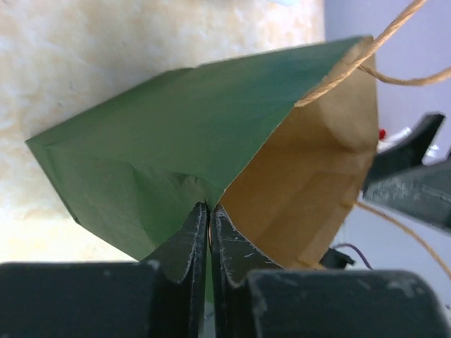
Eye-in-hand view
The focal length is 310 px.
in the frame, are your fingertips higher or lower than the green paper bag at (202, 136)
lower
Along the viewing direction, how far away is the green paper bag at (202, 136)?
176 millimeters
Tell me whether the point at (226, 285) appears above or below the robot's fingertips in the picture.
below
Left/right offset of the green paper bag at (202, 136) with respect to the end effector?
4 millimeters to the left
